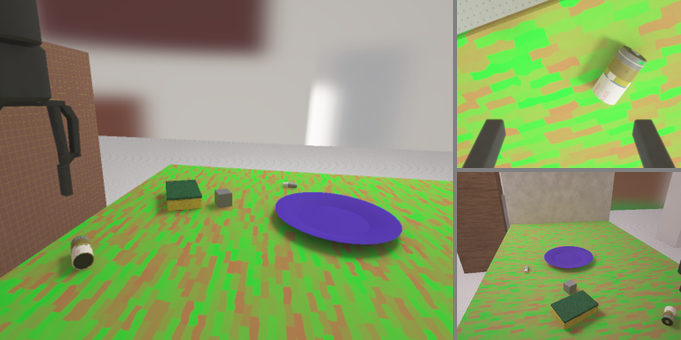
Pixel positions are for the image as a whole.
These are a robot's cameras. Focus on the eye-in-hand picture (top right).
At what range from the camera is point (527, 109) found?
9.78 inches

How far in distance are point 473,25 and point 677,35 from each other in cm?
78.2

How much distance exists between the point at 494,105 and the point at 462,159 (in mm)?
92

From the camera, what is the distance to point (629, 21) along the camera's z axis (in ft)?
0.671

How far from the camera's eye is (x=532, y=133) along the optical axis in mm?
263

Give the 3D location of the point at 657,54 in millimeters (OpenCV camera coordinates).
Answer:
(83, -27, 219)

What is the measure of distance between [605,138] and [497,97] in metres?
0.127

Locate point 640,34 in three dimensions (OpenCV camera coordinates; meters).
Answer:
(0.065, -0.045, 0.210)

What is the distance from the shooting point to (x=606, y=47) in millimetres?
216

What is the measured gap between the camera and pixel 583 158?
0.917 feet

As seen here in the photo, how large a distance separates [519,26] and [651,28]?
11.7 centimetres

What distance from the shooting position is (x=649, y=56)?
22.0 cm

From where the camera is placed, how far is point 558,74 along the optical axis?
0.752 feet

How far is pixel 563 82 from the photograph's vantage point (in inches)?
9.18

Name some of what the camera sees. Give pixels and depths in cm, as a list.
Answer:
- battery (618, 74): 20.1 cm
